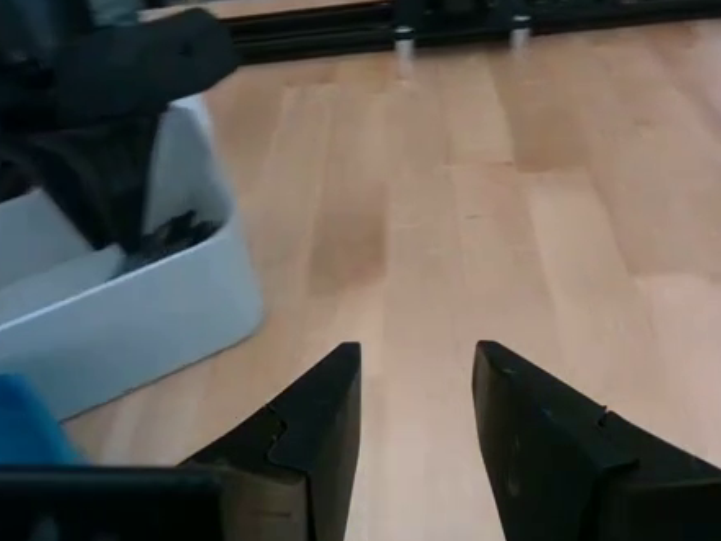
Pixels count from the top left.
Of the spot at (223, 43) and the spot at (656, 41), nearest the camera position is the spot at (223, 43).
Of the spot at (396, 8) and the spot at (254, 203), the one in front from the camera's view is the spot at (254, 203).
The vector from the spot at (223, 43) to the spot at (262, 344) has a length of 0.156 m.
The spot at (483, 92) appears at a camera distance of 0.441 m.
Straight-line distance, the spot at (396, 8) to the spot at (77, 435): 0.450 m.
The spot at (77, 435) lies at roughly 0.273 m from the camera.
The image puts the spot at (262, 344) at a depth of 0.297 m.
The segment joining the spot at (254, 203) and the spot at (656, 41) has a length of 0.383 m.
